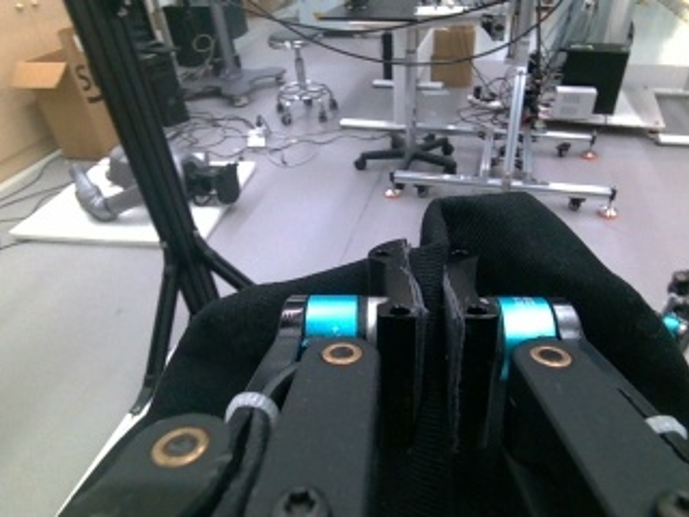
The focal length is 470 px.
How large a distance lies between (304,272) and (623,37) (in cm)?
222.0

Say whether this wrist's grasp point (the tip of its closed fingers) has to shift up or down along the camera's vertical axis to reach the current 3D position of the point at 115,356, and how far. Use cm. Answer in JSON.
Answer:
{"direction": "down", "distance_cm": 29.9}

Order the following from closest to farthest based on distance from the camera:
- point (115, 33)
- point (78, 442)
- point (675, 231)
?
point (115, 33)
point (78, 442)
point (675, 231)

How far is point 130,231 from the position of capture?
201.1cm

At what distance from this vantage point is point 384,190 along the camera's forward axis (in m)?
2.153

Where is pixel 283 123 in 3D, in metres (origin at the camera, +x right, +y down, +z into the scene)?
(-0.365, -0.812, 2.847)

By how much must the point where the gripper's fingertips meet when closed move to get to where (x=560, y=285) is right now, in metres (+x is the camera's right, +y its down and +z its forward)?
(0.040, 0.000, 0.006)

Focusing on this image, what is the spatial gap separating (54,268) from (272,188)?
3.092 feet

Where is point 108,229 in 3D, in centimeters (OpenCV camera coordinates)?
(-99.4, -12.3, 203.4)

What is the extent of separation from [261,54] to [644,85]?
9.231 ft

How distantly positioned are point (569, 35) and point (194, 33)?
248.2cm

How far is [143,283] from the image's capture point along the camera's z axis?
1772 mm

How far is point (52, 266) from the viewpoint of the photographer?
6.272 feet

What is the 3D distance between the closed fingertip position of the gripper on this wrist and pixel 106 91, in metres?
1.172

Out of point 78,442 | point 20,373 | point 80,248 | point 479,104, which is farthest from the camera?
point 479,104

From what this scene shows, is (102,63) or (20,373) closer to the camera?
(102,63)

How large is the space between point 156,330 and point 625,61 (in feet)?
8.219

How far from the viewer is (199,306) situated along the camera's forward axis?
4.892ft

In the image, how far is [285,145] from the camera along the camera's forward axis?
2.608 meters

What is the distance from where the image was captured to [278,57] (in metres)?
3.761

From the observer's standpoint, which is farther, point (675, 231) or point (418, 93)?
point (418, 93)

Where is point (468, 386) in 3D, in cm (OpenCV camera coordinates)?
(2.2, 2.3, 8.2)

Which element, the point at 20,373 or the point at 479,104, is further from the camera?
the point at 479,104

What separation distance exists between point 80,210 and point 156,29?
1784 millimetres

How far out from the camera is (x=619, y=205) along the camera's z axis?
75.25 inches

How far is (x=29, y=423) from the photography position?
1.335 metres

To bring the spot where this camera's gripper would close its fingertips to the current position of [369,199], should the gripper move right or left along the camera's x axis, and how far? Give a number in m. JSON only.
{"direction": "right", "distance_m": 0.098}
